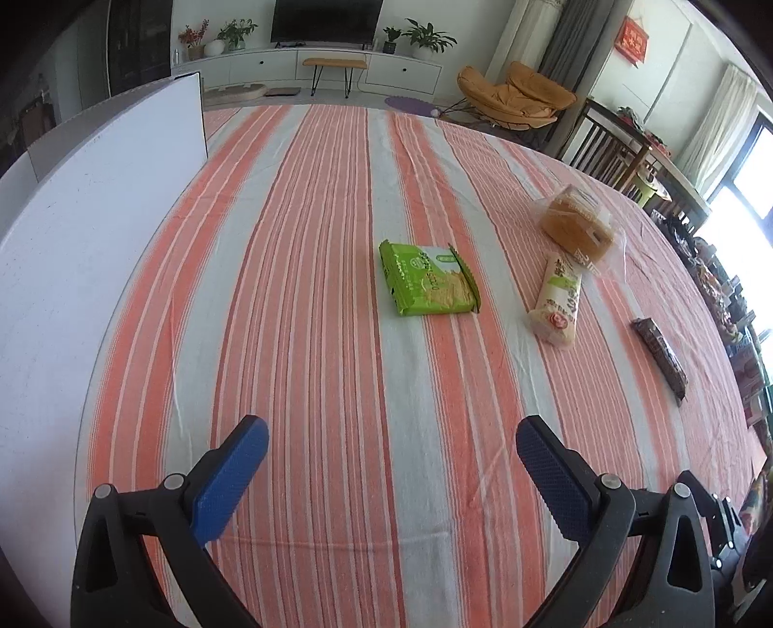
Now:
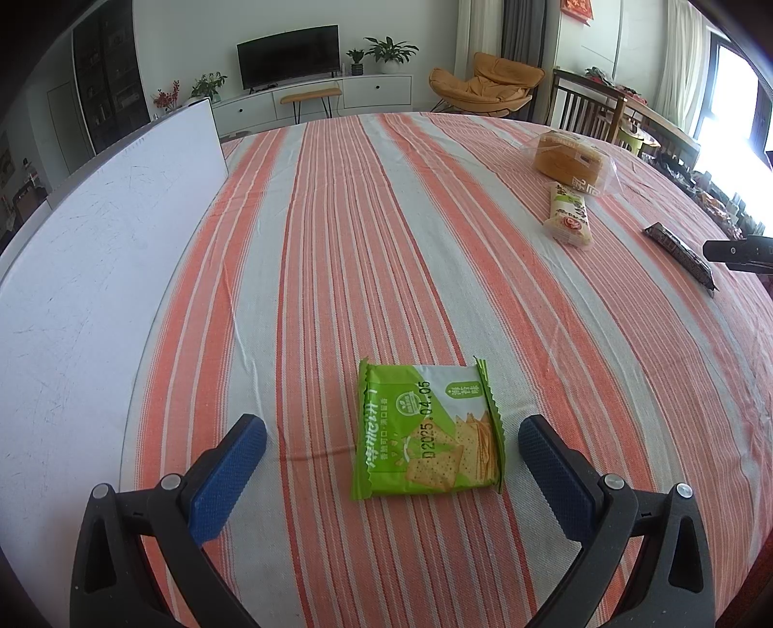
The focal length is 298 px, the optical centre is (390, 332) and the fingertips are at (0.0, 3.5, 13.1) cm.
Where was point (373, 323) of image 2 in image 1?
[309, 422]
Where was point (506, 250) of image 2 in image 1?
[475, 344]
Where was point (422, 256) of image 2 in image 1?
[380, 338]
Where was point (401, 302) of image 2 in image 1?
[343, 398]
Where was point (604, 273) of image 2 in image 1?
[573, 381]
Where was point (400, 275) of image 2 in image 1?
[350, 361]
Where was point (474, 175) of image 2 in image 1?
[469, 224]
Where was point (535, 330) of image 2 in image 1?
[474, 453]
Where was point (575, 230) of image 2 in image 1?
[558, 329]
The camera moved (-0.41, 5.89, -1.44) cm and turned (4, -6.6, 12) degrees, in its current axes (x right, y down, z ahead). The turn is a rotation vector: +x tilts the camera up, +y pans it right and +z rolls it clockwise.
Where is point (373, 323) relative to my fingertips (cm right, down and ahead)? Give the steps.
In image 1: (309, 422)
Lens distortion: small
With the camera's turn undone = (309, 422) rotated by (-4, 6.6, -12) degrees = (366, 454)
Parallax in y = 454 - 323 = 131 px
Pixels from centre = 454 - 332 = 122 px
Depth = (focal length × move down - pixels from centre × move ahead) / parallax = (298 × 5.89 - 122 × (-1.44)) / 131 = (1755.22 - (-175.68)) / 131 = 1930.9 / 131 = 14.7 cm
Right of the camera = (x - centre x) × depth / focal length = (373 - 390) × 14.7 / 298 = -0.8 cm
Down from the camera = (y - centre y) × depth / focal length = (323 - 332) × 14.7 / 298 = -0.4 cm
From the fingertips = (right, down, depth) - fingertips = (-0.8, -0.4, 14.7) - (0.0, 3.5, 13.1) = (-0.8, -3.9, 1.6) cm
Is that point where the fingertips would close? no
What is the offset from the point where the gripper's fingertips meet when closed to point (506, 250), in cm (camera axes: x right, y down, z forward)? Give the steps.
In image 1: (475, 344)
Lens distortion: too large to triangulate
Estimated depth ≈ 17.8 cm
Right of the camera ≈ 7.5 cm
Down from the camera ≈ -5.3 cm
From the fingertips = (right, down, depth) - fingertips = (7.5, -5.3, 17.8) - (0.0, 3.5, 13.1) = (7.5, -8.8, 4.7) cm
Is that point where the fingertips would close? no
